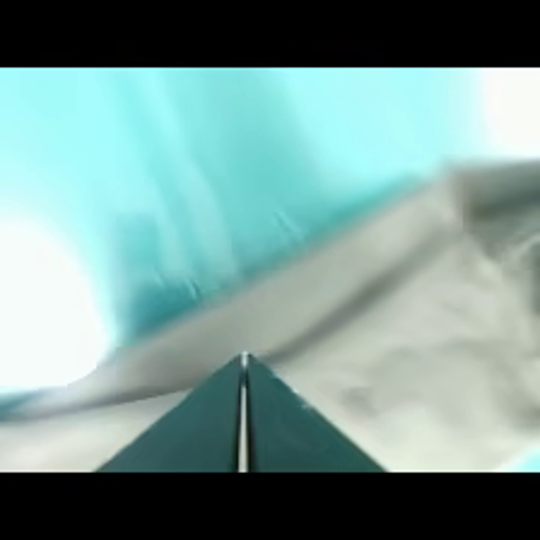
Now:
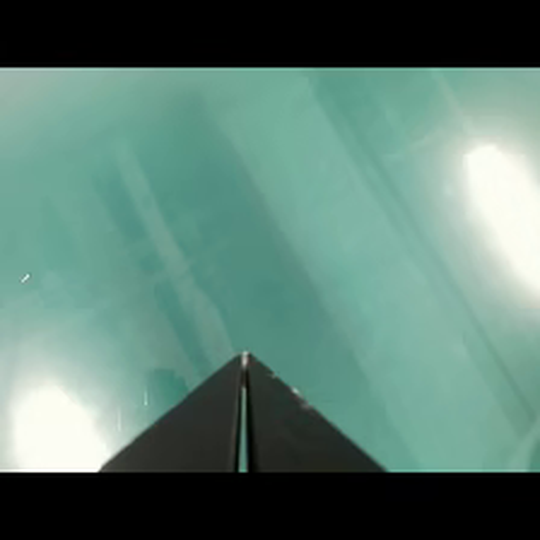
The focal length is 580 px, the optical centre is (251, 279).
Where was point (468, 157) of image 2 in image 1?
out of view
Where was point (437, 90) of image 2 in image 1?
out of view
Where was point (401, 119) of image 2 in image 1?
out of view
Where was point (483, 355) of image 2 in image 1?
out of view
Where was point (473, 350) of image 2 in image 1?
out of view
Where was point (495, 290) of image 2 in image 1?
out of view
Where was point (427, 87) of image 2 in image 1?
out of view
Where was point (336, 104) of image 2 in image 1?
out of view
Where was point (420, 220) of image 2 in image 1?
out of view
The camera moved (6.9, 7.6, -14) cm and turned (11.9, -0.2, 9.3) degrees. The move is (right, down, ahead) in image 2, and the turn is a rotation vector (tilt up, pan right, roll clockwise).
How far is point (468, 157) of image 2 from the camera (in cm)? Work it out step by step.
In image 1: out of view, so can't triangulate
Depth by eye ~ 45.5 cm
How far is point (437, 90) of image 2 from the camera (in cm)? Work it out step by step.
In image 1: out of view, so can't triangulate
Depth by eye ~ 46.7 cm
